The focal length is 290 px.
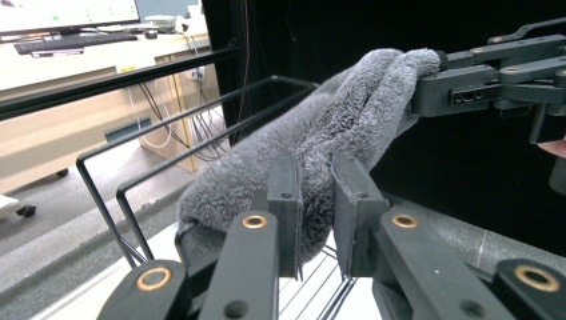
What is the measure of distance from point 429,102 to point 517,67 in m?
0.06

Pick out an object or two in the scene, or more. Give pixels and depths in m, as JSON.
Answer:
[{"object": "cloth", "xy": [347, 114], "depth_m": 0.131}]

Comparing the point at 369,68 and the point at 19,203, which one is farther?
the point at 19,203

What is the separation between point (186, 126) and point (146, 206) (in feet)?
1.53

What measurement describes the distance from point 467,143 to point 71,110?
4.946 ft

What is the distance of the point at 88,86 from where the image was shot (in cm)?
85.2

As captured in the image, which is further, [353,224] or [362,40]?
[362,40]

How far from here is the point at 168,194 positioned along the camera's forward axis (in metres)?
1.55

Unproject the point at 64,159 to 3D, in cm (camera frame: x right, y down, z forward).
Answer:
(-89.7, -0.4, 117.9)

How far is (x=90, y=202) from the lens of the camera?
1.50 meters

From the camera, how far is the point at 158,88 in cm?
138.7

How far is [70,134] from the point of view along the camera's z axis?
116.3cm

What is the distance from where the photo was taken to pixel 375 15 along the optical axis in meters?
1.02

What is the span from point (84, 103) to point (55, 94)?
0.41 m

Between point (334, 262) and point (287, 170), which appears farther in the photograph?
point (334, 262)

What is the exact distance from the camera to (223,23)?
3.940 feet

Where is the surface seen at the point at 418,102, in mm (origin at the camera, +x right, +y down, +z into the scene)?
(79, -34, 169)

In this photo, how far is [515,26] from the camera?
0.81 metres
